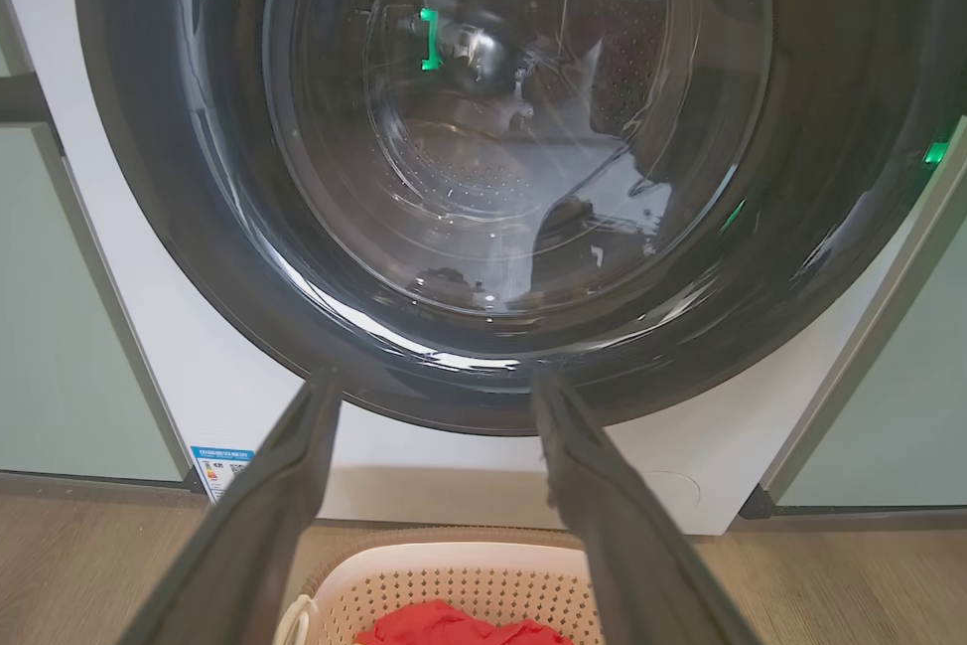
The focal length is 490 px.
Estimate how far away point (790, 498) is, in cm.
53.3
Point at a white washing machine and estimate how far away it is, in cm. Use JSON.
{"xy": [216, 387], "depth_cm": 45.6}
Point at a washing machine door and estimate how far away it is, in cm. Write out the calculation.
Pixel: (216, 228)
Edge pixels: (141, 208), (909, 208)
Size in pixels = 909 − 141 = 768 px
Real size ≈ 47.6 cm
Distance = focal length × real size ÷ size in pixels = 490 × 47.6 ÷ 768 = 30.4 cm
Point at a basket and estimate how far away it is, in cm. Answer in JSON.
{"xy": [433, 575], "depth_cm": 45.4}
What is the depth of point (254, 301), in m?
0.362
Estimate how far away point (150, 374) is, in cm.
45.2
